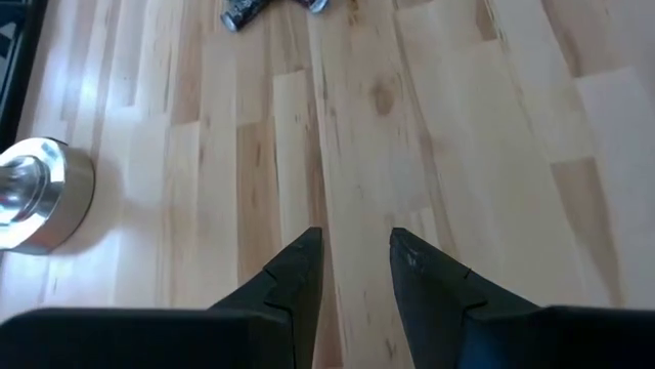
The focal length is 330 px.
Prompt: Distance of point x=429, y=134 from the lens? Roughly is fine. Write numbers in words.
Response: Two hundred ninety-one millimetres.

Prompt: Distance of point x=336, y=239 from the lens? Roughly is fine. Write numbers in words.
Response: Two hundred eighty-five millimetres.

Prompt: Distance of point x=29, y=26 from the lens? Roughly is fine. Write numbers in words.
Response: Four hundred eighty-three millimetres.

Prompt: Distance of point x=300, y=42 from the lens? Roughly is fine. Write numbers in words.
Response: Three hundred fifty-nine millimetres.

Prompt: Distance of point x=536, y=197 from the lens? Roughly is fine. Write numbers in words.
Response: Two hundred fifty-four millimetres.

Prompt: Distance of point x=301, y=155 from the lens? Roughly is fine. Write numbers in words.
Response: Three hundred eighteen millimetres.

